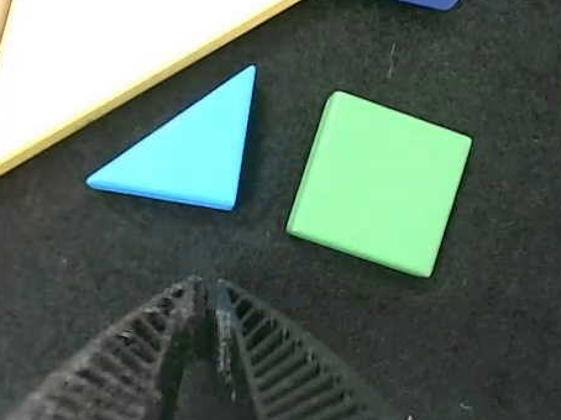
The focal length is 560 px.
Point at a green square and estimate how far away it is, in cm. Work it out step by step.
Location: (383, 167)
Opposite edges: (308, 160), (451, 207)
Apparent size = sqrt((451 - 308)^2 + (207 - 160)^2) = 151 px
Actual size ≈ 3.5 cm
Distance from the camera = focal length * actual size / apparent size = 560 * 3.5 / 151 = 13.0 cm
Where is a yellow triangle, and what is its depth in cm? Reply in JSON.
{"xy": [115, 11], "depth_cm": 13.3}
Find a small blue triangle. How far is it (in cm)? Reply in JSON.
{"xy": [189, 161], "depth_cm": 12.9}
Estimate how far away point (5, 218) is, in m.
0.131
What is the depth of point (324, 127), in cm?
13.2
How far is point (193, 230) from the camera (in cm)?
13.5
